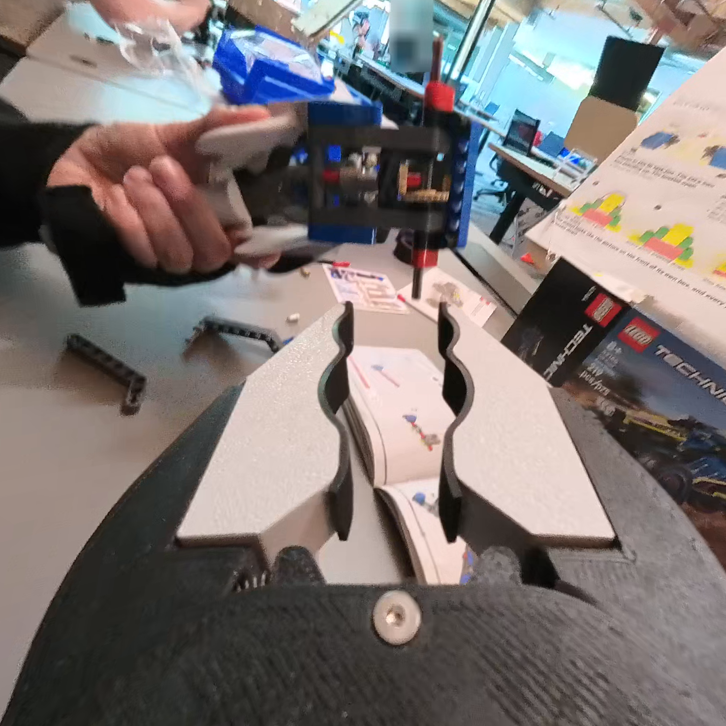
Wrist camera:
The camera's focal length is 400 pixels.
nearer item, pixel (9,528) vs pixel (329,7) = pixel (9,528)
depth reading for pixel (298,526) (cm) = 7.0
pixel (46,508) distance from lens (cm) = 19.0
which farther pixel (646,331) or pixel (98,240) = pixel (646,331)
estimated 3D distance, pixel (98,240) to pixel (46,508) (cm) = 12.4
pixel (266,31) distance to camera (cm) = 112.5
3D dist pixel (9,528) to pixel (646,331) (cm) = 37.1
